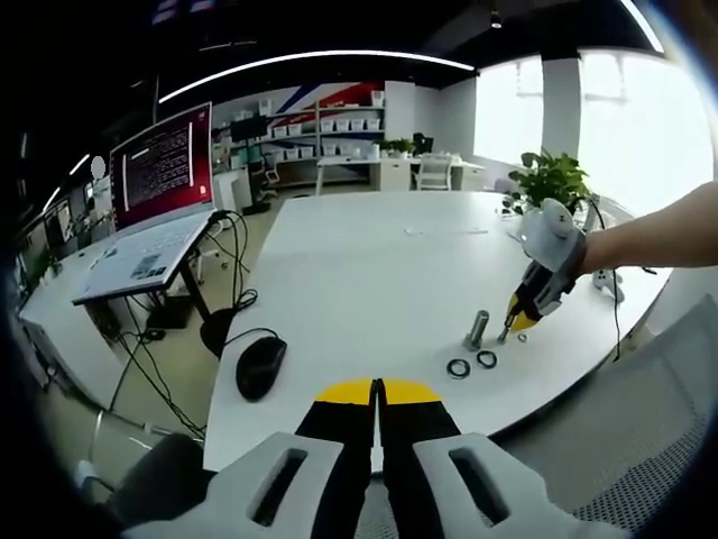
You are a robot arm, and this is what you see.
Question: Is a stud in the frame?
Answer: yes

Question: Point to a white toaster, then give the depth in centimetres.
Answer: I don't see a white toaster.

Question: Does this frame include the table?
Answer: yes

